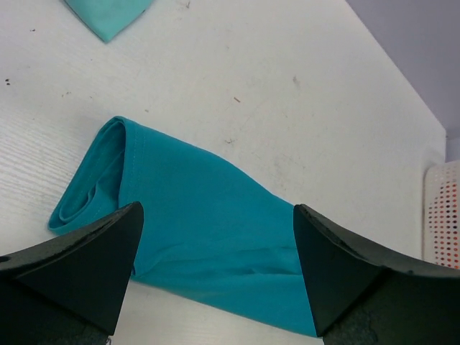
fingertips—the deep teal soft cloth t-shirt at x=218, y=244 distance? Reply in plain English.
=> Estimated at 16.3 cm.
